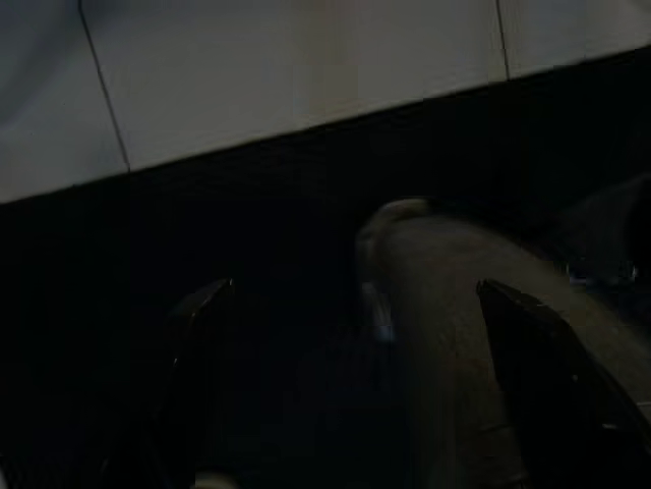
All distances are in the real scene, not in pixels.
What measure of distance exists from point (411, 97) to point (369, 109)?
0.201ft

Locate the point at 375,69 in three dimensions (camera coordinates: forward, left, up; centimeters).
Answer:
(58.0, -7.1, 25.0)

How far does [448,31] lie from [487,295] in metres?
0.58

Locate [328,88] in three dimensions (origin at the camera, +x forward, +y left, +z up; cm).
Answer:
(58.5, -0.3, 22.6)

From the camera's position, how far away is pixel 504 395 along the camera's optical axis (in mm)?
95

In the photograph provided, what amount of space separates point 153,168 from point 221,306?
1.848 ft

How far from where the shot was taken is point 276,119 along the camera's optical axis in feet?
1.93

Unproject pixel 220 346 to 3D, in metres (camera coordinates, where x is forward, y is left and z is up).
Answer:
(0.098, 0.026, -0.025)

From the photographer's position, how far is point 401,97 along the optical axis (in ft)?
1.89

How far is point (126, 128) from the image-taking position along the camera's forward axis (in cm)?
60.8

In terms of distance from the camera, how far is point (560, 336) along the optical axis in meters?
0.08

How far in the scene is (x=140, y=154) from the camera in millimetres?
607

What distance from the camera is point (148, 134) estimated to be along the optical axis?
1.992 ft

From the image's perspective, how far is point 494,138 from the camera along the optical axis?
0.57 metres

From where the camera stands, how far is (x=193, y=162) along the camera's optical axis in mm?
587

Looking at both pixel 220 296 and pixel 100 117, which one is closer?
pixel 220 296

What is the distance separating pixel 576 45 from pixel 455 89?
7.16 inches

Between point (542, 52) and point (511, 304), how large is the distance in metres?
0.62

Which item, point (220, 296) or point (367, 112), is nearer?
point (220, 296)

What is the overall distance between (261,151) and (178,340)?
1.738 feet
